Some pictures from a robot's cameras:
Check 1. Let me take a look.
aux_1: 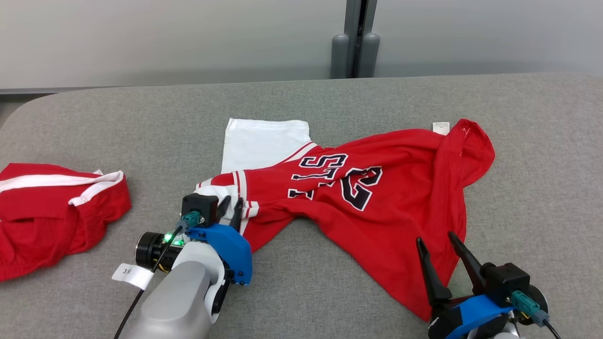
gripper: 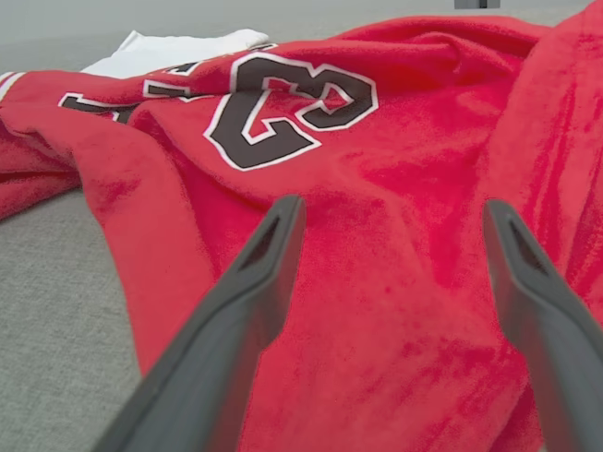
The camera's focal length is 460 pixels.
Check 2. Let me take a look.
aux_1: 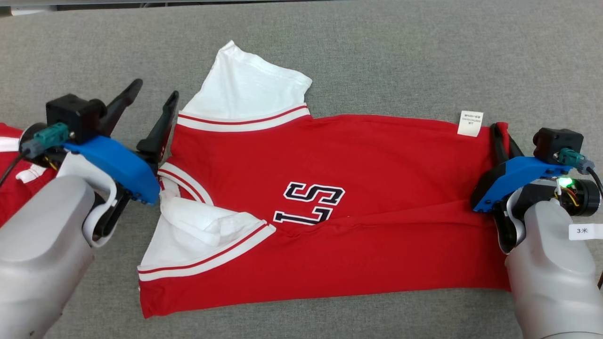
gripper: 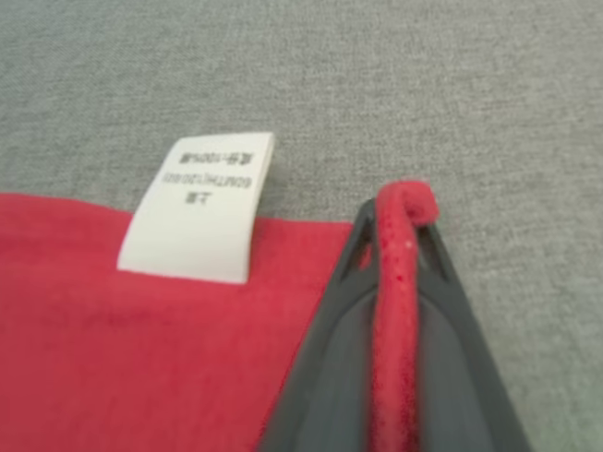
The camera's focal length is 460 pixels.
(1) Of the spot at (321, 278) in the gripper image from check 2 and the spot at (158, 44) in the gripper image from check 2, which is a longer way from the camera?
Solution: the spot at (158, 44) in the gripper image from check 2
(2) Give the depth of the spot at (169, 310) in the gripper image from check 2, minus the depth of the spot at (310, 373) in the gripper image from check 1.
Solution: -1.7 inches
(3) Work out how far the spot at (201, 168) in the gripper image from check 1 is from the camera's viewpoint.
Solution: 7.9 inches
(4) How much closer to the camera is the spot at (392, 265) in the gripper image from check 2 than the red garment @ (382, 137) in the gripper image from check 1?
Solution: 4.7 inches
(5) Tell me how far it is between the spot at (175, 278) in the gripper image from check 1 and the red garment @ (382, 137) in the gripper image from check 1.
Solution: 3.9 inches
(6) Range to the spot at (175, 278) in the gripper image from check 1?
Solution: 6.9 inches
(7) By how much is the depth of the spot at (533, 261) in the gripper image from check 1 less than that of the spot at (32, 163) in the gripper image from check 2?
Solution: 1.9 inches
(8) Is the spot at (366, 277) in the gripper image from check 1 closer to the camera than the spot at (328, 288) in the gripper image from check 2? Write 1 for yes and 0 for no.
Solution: 0
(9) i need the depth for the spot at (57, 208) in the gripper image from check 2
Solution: 4.5 inches
